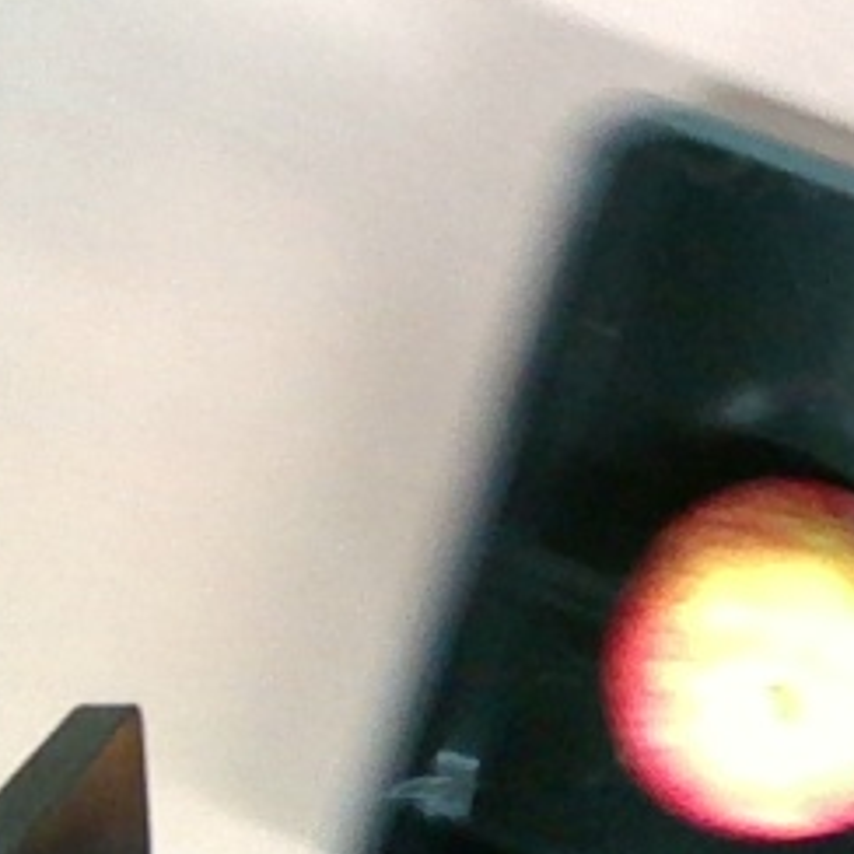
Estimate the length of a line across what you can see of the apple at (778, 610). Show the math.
Real span ≈ 7.9 cm
Edge pixels: (778, 477), (778, 841)
Span in pixels = 841 - 477 = 364 px
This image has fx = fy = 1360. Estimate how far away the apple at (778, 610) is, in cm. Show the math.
Distance from the camera = focal length · real span / span in pixels = 1360 · 7.9 / 364 = 29.5 cm
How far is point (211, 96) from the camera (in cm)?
34.1
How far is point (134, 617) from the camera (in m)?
0.39
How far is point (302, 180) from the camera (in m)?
0.34
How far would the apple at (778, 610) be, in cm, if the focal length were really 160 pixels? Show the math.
Distance from the camera = focal length · real span / span in pixels = 160 · 7.9 / 364 = 3.5 cm
